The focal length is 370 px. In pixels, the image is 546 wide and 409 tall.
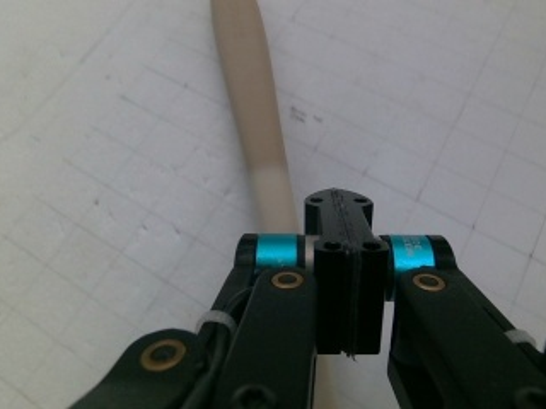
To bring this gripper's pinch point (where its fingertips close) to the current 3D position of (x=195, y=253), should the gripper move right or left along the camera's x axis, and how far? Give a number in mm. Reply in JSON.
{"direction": "left", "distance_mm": 49}

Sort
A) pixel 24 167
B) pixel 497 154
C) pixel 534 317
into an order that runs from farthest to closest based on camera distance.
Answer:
pixel 24 167
pixel 497 154
pixel 534 317

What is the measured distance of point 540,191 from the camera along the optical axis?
0.145m

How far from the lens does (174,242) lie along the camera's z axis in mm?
155

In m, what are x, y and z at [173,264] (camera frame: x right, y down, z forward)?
(-0.040, 0.024, 0.152)

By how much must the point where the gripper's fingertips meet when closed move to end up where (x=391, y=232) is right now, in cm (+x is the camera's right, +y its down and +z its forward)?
(3.0, 0.4, 3.3)

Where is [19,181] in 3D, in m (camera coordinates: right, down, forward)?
(-0.112, -0.010, 0.172)

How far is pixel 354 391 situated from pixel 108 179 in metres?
0.133

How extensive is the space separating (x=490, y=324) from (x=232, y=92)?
0.147 metres

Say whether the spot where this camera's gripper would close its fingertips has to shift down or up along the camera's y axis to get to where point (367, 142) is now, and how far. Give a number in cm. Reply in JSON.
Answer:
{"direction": "up", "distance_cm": 3.5}

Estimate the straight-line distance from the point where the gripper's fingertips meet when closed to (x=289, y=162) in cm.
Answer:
5.6

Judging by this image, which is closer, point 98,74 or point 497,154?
point 497,154

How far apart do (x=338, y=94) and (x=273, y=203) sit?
0.207 ft

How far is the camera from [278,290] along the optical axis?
0.207 ft

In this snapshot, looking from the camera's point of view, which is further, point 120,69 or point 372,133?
point 120,69

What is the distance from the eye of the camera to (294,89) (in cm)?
17.3

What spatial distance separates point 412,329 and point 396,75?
14.1 cm

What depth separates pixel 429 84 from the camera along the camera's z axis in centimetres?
16.7

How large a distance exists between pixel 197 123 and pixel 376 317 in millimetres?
129

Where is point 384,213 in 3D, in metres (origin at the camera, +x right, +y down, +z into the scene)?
(0.046, 0.004, 0.149)

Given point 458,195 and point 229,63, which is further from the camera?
point 229,63

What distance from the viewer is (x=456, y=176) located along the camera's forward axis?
0.494ft

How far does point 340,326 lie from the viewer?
7.3cm

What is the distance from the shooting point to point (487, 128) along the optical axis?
0.156m

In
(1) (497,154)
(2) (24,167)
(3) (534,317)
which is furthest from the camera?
(2) (24,167)

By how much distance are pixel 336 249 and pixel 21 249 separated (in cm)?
14.6

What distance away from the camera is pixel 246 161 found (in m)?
0.162
